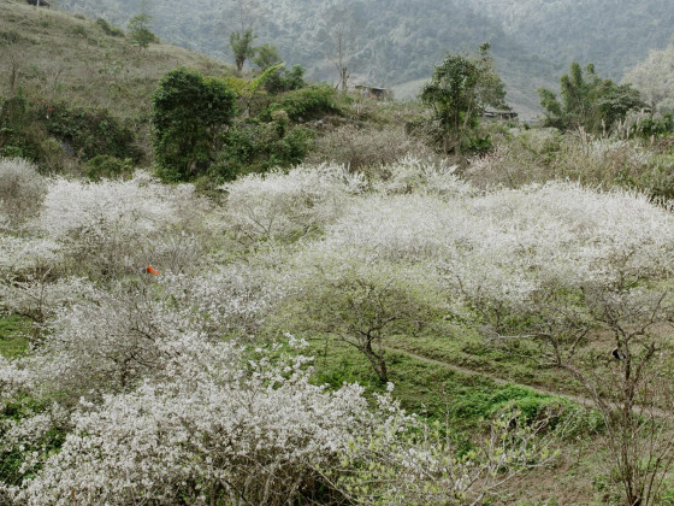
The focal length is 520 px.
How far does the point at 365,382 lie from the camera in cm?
1372

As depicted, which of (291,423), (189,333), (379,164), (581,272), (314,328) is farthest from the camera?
(379,164)

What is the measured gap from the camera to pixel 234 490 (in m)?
8.45

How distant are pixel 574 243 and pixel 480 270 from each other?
5213 mm

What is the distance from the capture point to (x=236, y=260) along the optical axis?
674 inches

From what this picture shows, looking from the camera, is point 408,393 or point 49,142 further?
point 49,142

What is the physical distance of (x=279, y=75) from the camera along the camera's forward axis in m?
48.0

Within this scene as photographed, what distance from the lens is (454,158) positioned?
107 ft

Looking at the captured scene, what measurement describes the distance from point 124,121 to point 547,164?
3128 cm

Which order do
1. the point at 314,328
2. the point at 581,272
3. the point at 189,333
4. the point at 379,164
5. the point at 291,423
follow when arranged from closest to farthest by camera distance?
the point at 291,423
the point at 189,333
the point at 314,328
the point at 581,272
the point at 379,164

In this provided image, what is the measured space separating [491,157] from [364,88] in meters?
32.7

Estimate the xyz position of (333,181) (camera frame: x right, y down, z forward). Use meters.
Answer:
(-0.19, -3.61, 26.45)

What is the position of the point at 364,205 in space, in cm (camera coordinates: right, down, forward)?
(108, -194, 2150)

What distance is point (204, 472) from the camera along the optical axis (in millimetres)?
7419

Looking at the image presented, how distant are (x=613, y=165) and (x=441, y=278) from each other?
16087 mm

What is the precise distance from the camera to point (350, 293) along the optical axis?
41.7 ft

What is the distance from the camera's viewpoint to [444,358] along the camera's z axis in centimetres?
1526

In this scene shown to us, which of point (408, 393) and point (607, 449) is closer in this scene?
point (607, 449)

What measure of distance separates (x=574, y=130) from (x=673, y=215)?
94.3 feet

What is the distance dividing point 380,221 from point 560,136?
2601cm

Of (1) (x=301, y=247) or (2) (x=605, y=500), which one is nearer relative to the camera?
(2) (x=605, y=500)

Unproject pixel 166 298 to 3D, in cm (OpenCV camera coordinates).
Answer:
(-486, 128, 1446)

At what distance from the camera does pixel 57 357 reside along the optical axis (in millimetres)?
11309
